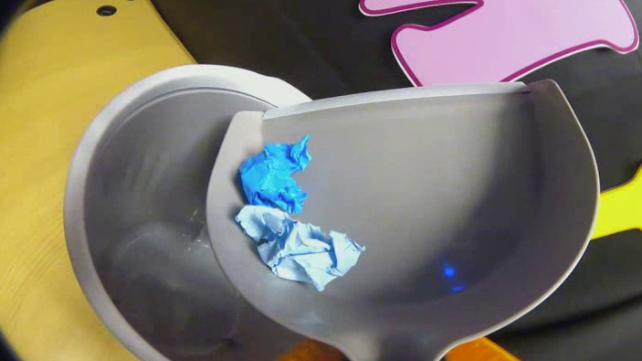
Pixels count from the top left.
<question>Judging from the image, how far is the dustpan @ (425, 203) from point (416, 73)?</question>
<answer>Approximately 22.1 cm</answer>
<question>Tell me how far it is between point (278, 109) and point (487, 209).</question>
<answer>Approximately 15.2 cm</answer>
<question>Which is at less depth: point (285, 29) or the dustpan @ (425, 203)?</question>
<answer>The dustpan @ (425, 203)</answer>
<question>How far into the scene is point (416, 73), counting from the camera?</question>
<answer>Approximately 30.2 cm</answer>
